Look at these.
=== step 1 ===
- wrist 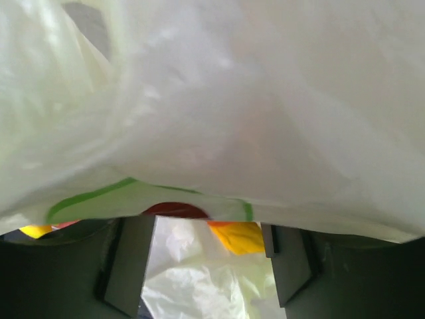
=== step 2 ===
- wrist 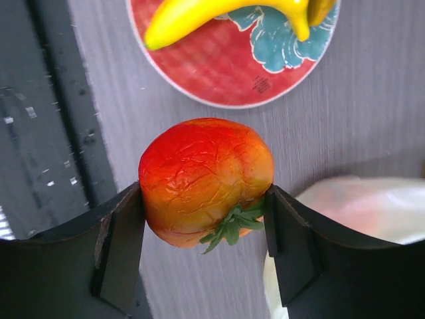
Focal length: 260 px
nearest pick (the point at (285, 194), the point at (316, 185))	The point at (285, 194)
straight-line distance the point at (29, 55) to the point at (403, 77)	444 millimetres
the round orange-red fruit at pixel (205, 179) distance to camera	114 millimetres
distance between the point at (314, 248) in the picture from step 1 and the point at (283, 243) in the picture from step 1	34 millimetres
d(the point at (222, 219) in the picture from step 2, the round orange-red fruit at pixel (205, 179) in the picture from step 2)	24 millimetres
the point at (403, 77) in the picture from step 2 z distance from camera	327 millimetres
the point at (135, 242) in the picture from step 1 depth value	108 millimetres
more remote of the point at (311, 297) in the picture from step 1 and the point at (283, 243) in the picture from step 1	The point at (283, 243) in the picture from step 1
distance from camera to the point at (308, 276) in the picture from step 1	76 millimetres
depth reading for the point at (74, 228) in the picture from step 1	83 millimetres
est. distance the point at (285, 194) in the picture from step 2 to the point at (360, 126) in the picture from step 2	276 millimetres
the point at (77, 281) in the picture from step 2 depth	67 millimetres
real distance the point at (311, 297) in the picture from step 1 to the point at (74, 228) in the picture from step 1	76 millimetres
